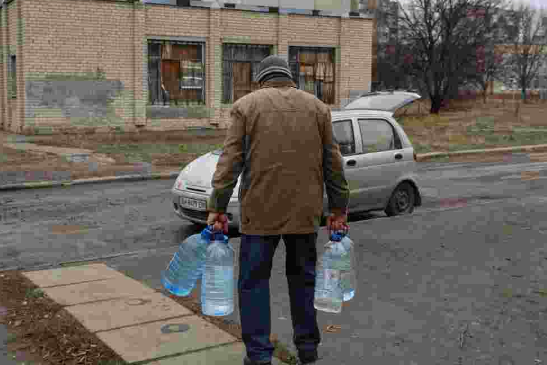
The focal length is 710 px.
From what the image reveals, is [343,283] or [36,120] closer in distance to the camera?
[343,283]

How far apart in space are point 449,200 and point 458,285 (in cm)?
635

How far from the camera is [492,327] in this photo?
5.49 m

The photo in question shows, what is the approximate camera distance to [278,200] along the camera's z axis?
4.35 metres

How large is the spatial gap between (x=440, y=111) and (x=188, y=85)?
18199 mm

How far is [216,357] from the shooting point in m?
4.79

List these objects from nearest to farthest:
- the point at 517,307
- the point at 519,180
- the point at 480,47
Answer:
the point at 517,307 < the point at 519,180 < the point at 480,47

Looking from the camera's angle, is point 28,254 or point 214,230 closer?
point 214,230

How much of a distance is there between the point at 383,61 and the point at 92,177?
32.3 m

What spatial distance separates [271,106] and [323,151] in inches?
19.1

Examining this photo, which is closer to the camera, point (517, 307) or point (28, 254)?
point (517, 307)

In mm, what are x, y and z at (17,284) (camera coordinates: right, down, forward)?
(-2404, 961, 6686)

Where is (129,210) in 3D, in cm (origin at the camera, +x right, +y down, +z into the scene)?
(-231, 46, 1148)

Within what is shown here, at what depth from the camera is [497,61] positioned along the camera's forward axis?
1857 inches

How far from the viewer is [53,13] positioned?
79.5ft

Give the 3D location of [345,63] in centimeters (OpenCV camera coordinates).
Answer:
(308, -508, 3045)

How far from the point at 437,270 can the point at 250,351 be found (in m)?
3.31

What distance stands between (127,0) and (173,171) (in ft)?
36.4

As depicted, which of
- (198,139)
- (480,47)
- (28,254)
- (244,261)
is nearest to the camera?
(244,261)

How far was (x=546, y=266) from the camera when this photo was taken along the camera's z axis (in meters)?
7.35

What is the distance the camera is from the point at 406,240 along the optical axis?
8.49 metres

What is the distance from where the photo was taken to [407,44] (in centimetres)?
4103

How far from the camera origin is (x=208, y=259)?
4661mm
